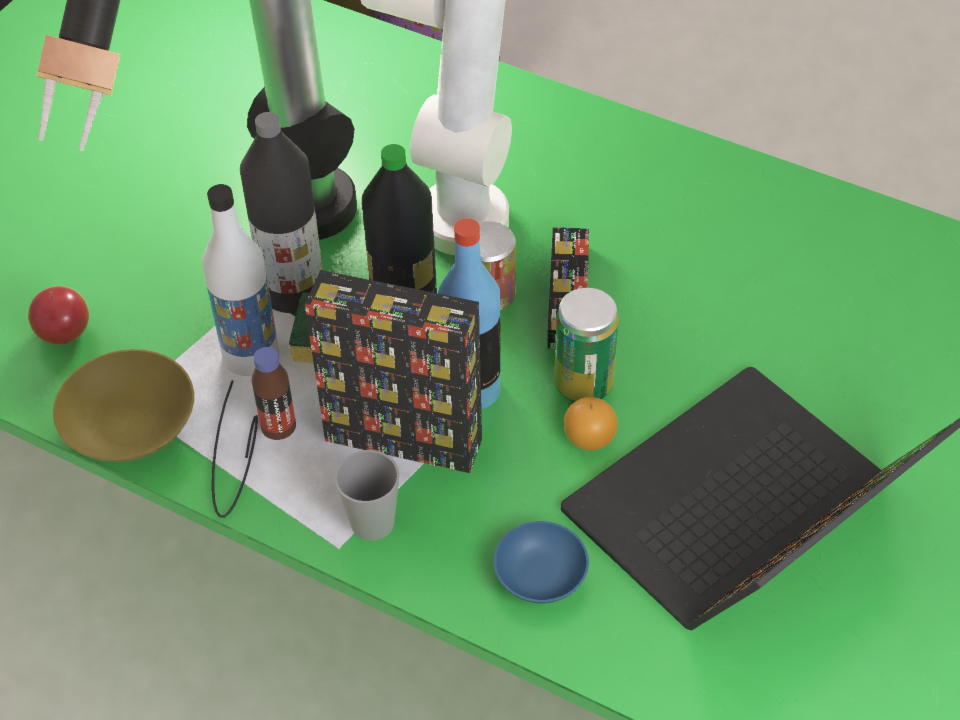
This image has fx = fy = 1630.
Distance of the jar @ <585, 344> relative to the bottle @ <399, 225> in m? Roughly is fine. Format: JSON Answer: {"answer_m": 0.3}
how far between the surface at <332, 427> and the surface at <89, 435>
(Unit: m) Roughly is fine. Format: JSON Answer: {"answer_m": 0.3}
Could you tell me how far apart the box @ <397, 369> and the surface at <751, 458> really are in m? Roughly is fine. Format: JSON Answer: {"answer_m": 0.5}
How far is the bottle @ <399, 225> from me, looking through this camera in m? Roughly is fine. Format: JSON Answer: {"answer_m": 2.0}
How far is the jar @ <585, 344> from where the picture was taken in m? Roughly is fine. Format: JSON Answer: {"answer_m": 2.0}
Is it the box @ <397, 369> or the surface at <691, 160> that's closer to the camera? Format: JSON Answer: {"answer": "box @ <397, 369>"}
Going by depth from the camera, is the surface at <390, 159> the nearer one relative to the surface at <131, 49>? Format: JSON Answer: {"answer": true}
